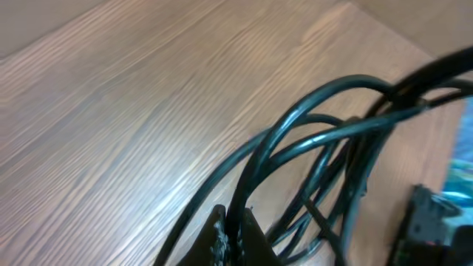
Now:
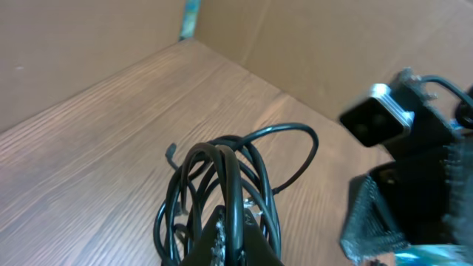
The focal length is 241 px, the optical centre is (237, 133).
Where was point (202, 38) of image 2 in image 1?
out of view
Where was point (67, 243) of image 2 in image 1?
[119, 130]
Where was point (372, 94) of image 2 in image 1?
moved
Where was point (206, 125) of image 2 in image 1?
[250, 31]
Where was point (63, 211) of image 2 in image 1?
[114, 103]
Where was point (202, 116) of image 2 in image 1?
[246, 21]
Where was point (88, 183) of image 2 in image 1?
[134, 81]
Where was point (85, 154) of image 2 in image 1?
[130, 54]
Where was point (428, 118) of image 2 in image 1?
moved
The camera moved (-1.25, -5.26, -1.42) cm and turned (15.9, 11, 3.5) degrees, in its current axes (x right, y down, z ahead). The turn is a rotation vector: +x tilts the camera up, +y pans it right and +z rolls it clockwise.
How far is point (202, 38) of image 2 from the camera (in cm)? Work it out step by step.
Same point in image 1: out of view, so can't triangulate
Depth ≈ 83.4 cm
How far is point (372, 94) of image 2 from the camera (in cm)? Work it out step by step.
Same point in image 1: it moved, so can't triangulate
Depth ≈ 18.2 cm
